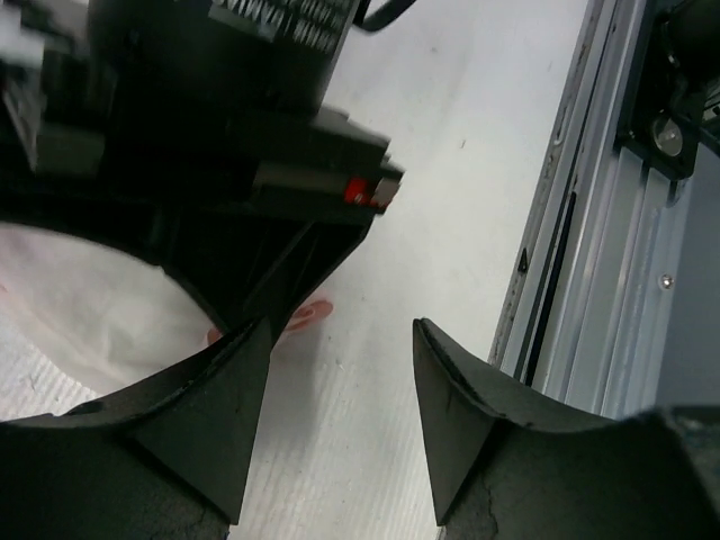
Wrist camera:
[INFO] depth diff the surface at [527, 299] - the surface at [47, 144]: 204 millimetres
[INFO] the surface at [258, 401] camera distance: 131 millimetres
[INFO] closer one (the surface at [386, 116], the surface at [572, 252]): The surface at [386, 116]
